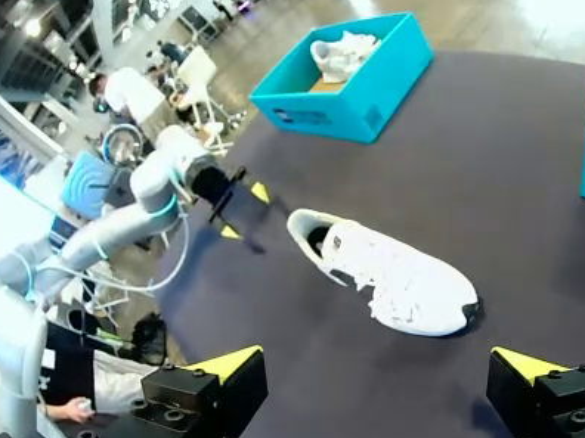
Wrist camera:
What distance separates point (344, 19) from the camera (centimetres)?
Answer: Point (344, 19) appears at a camera distance of 315.7 centimetres.
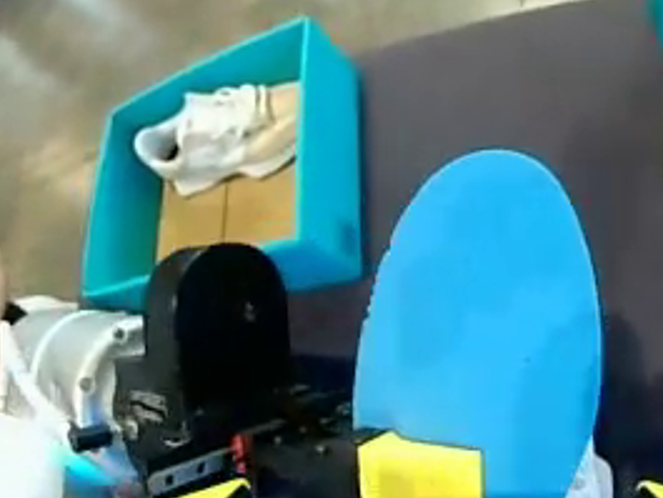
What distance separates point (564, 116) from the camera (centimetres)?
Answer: Point (564, 116) appears at a camera distance of 55.7 centimetres.
